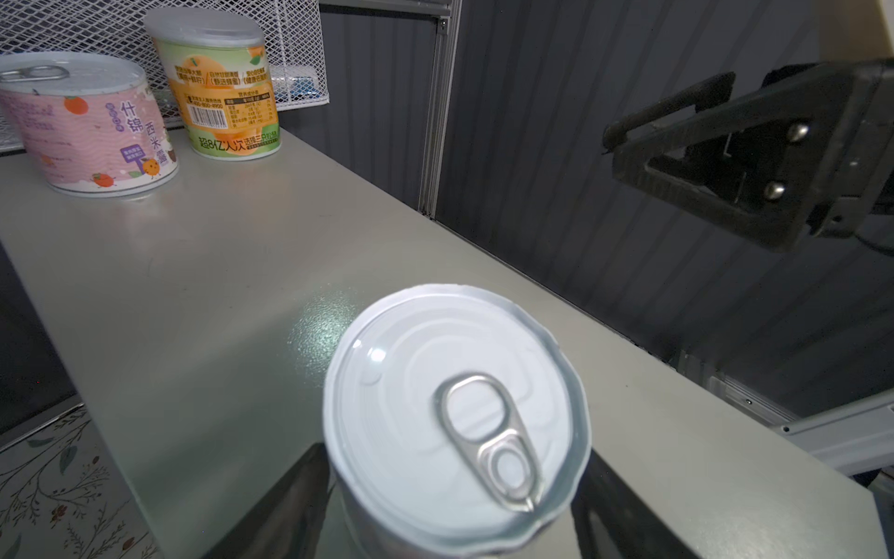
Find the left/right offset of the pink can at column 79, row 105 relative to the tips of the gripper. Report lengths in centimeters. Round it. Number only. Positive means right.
-21
